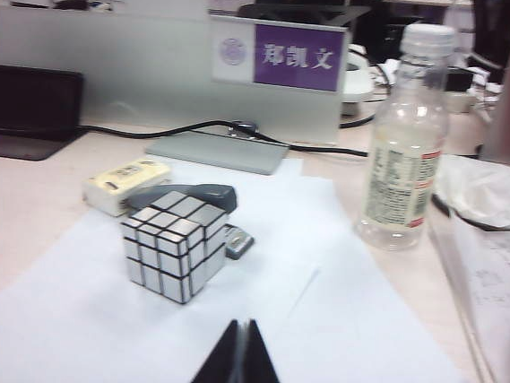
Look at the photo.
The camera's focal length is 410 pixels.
Is the bottle @ column 411, row 120 small enough across to fit a 3.2 centimetres opening?
no

How long is it, the bottle @ column 411, row 120?
about 20.4 centimetres

Camera-to-white paper sheet @ column 73, row 322 range?
about 29.7 centimetres

